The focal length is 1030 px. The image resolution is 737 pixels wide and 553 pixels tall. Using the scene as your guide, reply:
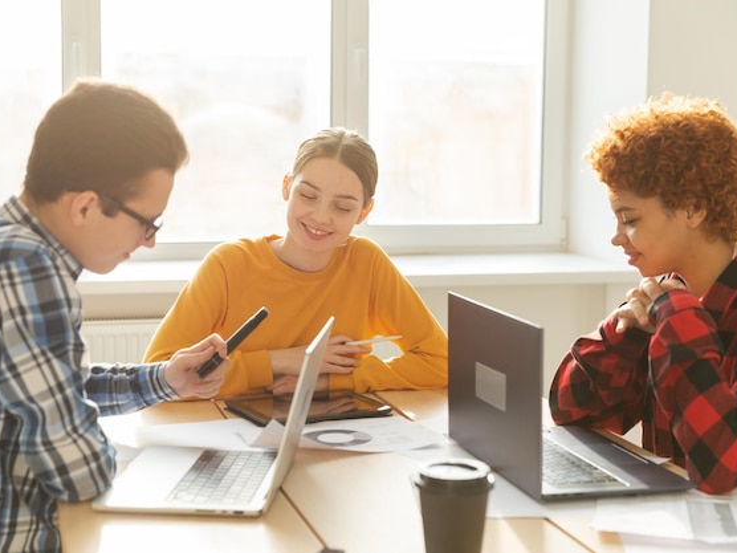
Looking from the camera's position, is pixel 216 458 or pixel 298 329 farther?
pixel 298 329

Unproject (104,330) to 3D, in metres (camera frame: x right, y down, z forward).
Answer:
(-0.77, 0.16, 3.00)

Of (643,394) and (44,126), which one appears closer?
(44,126)

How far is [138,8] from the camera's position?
319 cm

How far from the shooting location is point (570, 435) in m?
1.70

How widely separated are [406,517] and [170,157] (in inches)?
22.9

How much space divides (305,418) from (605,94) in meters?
2.16

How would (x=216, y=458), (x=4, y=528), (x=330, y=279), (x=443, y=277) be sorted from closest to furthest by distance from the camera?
(x=4, y=528), (x=216, y=458), (x=330, y=279), (x=443, y=277)

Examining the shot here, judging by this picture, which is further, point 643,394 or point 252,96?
point 252,96

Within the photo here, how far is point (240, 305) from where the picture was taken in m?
2.13

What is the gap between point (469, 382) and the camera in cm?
159

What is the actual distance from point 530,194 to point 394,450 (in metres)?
2.19

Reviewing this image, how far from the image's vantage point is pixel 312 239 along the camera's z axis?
216 centimetres

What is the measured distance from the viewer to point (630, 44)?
10.7ft

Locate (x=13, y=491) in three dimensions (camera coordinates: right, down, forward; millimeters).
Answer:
(-443, 268, 1285)

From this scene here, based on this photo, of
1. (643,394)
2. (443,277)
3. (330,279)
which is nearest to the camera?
(643,394)

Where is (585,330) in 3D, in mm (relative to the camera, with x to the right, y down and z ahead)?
(718, 180, 3423)

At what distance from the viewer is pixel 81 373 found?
1300 mm

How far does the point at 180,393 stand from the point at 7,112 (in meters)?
1.78

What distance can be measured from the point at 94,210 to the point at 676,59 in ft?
7.62

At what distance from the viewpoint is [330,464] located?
5.04 feet

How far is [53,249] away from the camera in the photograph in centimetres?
135

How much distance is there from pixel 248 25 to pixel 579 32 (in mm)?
1134
